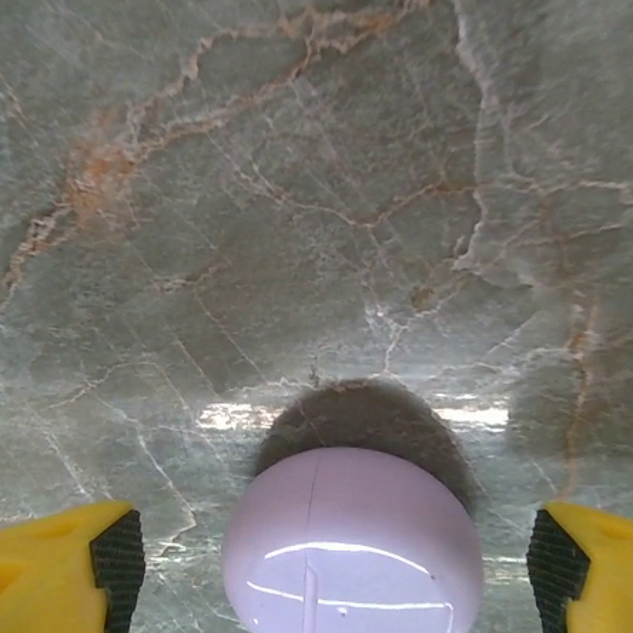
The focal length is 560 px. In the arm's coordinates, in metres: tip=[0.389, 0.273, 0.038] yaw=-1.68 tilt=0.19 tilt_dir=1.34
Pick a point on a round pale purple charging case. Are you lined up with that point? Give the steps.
Round pale purple charging case: at (354, 563)
Spot straight below the gripper: (335, 527)
Error right in the picture ≈ 0.004 m
Error up in the picture ≈ -0.003 m
Picture right, in the arm's axes = (cos(yaw), sin(yaw)) = (cos(-1.68), sin(-1.68)) = (-0.109, -0.994)
Picture up, in the arm's axes = (-sin(yaw), cos(yaw)) = (0.994, -0.109)
Move = error right × picture right + error up × picture up = 0.004 × (-0.109, -0.994) + (-0.003) × (0.994, -0.109) = (-0.003, -0.004) m
New position = tip + move = (0.389, 0.273) + (-0.003, -0.004) = (0.386, 0.269) m
Length of the move = √((-0.003)² + (-0.004)²) = 0.005 m
Lined up (within 0.02 m)? 0.005 < 0.02, so yes
